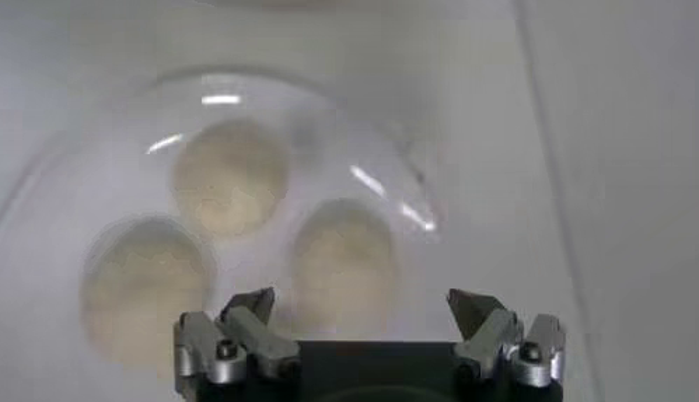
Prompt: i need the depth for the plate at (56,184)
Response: 30.8 cm.

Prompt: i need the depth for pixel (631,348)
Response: 40.4 cm.

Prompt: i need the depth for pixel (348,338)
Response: 35.0 cm.

